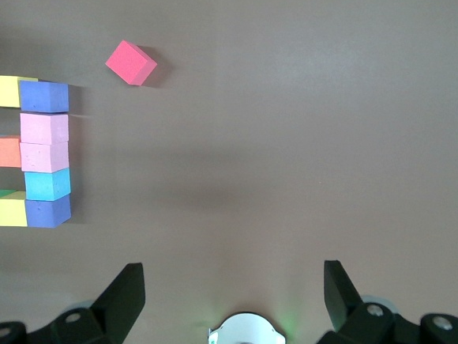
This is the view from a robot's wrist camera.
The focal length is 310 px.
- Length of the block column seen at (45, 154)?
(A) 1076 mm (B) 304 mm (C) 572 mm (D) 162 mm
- (B)
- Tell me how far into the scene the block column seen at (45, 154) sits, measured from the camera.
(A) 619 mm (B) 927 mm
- (A)
